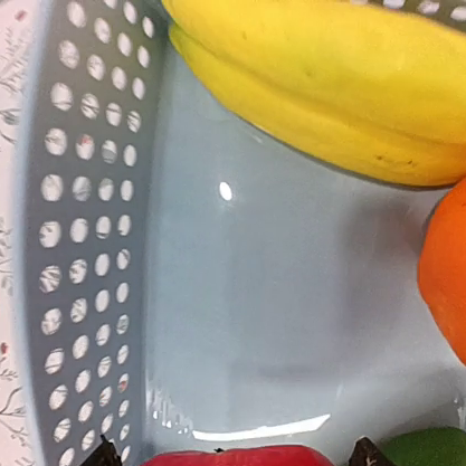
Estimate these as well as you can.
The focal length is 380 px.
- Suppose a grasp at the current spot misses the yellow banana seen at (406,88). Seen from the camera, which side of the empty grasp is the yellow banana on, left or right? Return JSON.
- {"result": "right"}
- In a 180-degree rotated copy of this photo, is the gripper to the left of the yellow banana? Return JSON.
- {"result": "no"}
